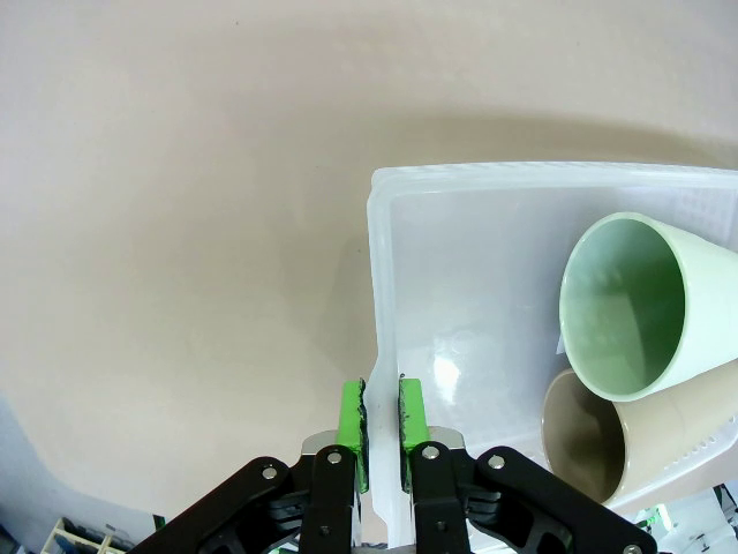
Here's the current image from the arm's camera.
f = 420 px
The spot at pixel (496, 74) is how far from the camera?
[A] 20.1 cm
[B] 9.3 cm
A
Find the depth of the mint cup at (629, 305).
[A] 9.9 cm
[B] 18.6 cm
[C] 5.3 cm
B
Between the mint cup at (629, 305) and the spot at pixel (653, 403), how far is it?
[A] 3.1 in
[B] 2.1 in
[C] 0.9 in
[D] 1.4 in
B
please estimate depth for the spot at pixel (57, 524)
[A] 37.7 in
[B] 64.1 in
B
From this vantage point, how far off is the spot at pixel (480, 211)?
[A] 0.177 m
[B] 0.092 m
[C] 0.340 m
A
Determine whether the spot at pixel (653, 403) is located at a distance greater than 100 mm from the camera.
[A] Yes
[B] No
A
